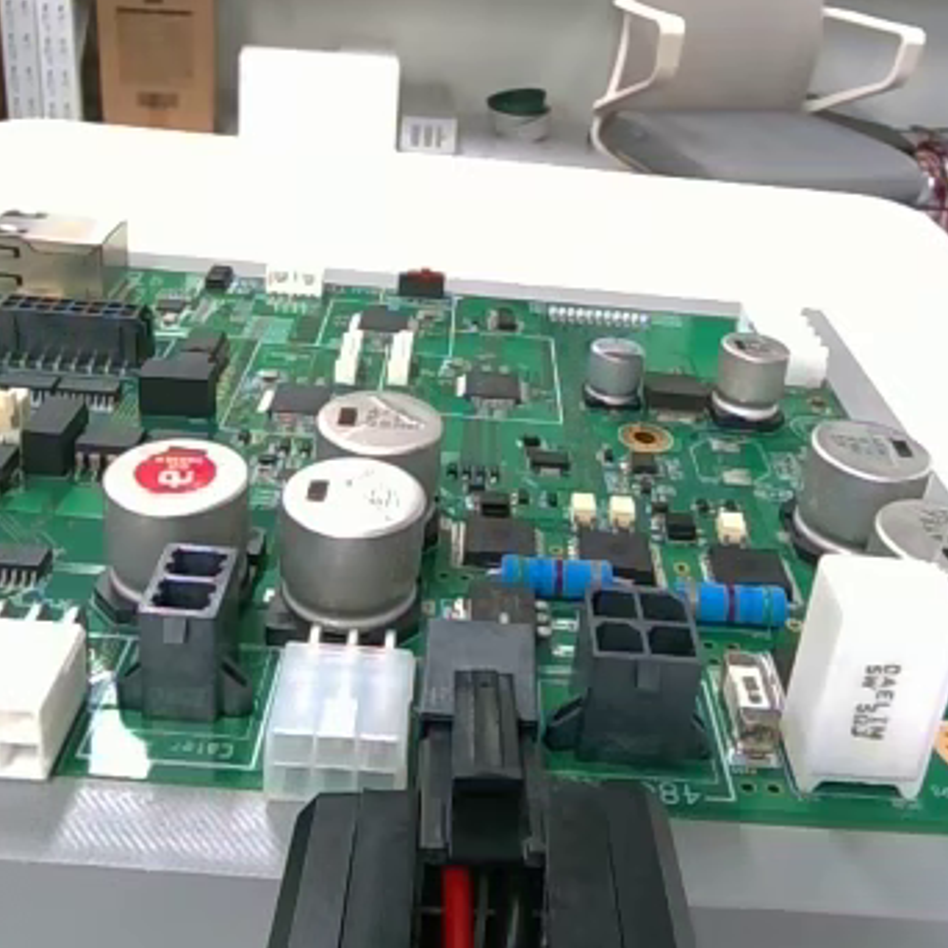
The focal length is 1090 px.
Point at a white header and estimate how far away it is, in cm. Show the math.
Pixel: (339, 727)
Opposite edges: (267, 717), (408, 730)
Apparent size = √((408 - 267)² + (730 - 717)²) = 142 px
Actual size ≈ 1.5 cm
Distance = focal length · actual size / apparent size = 1090 · 1.5 / 142 = 11.5 cm
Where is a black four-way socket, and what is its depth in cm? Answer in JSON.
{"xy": [636, 661], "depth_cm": 12.1}
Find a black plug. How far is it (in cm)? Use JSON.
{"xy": [478, 744], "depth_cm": 10.8}
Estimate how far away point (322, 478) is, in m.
0.14
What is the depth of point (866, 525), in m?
0.16
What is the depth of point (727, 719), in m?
0.13
